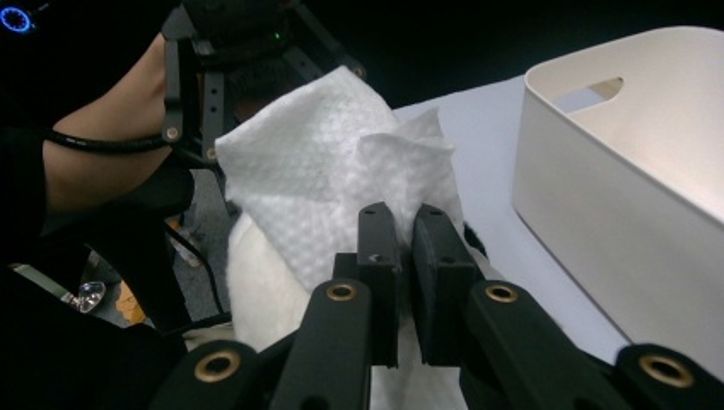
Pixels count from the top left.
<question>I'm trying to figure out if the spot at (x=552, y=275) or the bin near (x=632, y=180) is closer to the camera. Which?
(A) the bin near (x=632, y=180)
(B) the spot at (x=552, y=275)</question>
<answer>(A) the bin near (x=632, y=180)</answer>
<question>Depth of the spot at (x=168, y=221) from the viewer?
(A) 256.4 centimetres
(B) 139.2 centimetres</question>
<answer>(B) 139.2 centimetres</answer>
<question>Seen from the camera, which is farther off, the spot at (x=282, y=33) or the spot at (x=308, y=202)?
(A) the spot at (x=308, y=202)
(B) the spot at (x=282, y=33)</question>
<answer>(B) the spot at (x=282, y=33)</answer>
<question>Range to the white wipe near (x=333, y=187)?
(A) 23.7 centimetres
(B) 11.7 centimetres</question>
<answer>(B) 11.7 centimetres</answer>
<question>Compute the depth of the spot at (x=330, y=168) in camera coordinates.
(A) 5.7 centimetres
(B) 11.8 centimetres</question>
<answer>(B) 11.8 centimetres</answer>
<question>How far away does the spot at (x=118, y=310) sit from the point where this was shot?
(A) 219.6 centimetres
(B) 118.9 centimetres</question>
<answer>(B) 118.9 centimetres</answer>
